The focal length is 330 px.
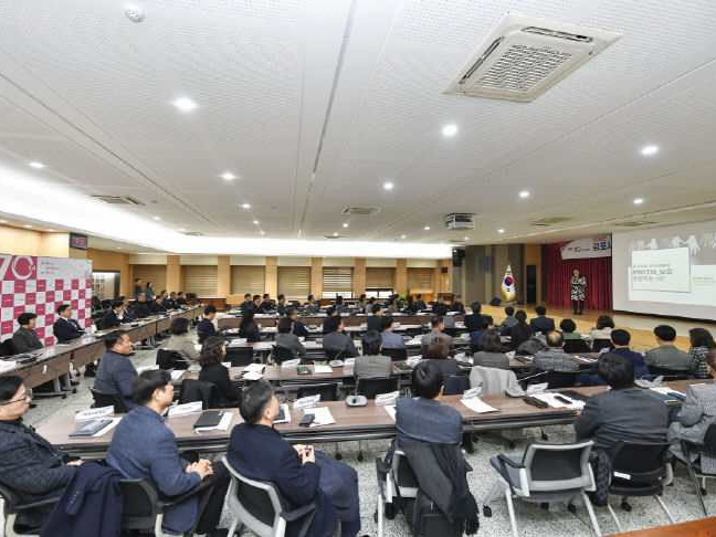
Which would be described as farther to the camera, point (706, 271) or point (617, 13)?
point (706, 271)

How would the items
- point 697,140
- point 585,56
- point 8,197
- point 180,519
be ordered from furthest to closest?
1. point 8,197
2. point 697,140
3. point 585,56
4. point 180,519

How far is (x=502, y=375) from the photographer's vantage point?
342 centimetres

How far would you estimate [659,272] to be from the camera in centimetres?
1007

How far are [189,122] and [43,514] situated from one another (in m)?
3.13

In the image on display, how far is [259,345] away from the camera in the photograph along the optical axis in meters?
5.42

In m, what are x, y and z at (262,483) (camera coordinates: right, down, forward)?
(-0.47, 1.05, 1.62)

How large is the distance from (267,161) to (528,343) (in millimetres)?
4603

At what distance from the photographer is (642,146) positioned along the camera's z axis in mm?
3951

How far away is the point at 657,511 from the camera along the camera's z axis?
2671mm

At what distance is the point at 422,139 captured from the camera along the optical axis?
3.72m

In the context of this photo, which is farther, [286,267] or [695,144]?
[286,267]

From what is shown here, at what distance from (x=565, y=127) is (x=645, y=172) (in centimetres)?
260

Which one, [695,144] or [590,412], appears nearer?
[590,412]

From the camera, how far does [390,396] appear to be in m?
2.98

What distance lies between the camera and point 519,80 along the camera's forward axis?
252cm

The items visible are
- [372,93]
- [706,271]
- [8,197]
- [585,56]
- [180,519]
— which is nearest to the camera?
[180,519]

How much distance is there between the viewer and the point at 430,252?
17315mm

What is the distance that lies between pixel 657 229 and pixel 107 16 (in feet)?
43.4

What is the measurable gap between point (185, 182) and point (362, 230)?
6.41 metres

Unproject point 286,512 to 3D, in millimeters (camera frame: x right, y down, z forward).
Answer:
(-364, 1228, 1673)

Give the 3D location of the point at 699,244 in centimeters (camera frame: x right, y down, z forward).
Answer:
(885, -62, 900)

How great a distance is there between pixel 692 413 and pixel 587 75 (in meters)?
2.65
